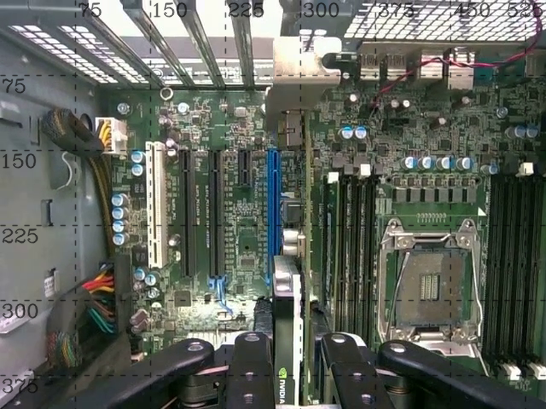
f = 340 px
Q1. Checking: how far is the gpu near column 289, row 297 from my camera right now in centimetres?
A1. 13.3 centimetres from the camera.

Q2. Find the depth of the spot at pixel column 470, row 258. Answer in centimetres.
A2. Looks like 24.8 centimetres.

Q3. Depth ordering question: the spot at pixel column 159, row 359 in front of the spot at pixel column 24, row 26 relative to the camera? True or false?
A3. true

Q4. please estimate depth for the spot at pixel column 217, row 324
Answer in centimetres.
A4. 24.7 centimetres or so.

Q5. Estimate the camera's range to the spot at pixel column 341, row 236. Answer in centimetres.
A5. 24.3 centimetres.

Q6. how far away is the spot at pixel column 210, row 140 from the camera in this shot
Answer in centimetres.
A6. Estimated at 23.7 centimetres.

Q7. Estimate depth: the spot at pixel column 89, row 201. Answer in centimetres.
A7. Roughly 22.0 centimetres from the viewpoint.

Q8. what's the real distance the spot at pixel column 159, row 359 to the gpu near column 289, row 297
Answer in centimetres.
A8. I get 5.7 centimetres.

